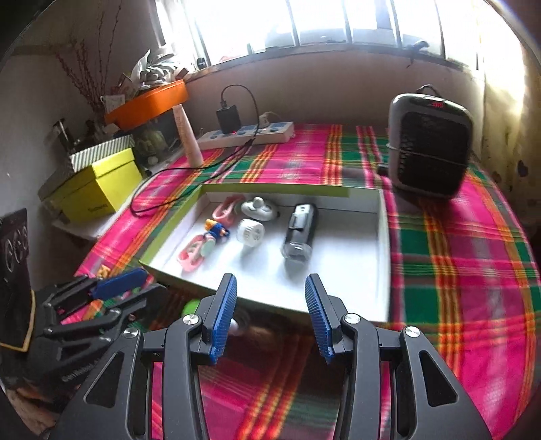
For the spot at (x=404, y=237) versus the spot at (x=280, y=325), closer to the camera is the spot at (x=280, y=325).
The z-distance from the camera to the spot at (x=234, y=244) is 23.7 cm.
Of the pair the spot at (x=383, y=133) and the spot at (x=267, y=209), the one farther out is the spot at (x=383, y=133).
The distance from the spot at (x=234, y=244) to the spot at (x=267, y=209) is 5.5 cm.
The depth of the spot at (x=119, y=286) is 14.5 cm.
Between the spot at (x=280, y=325) and the spot at (x=368, y=205), the distance is 16.2 cm.
Along the camera's viewing axis, the spot at (x=368, y=205) is 21.9 cm out.
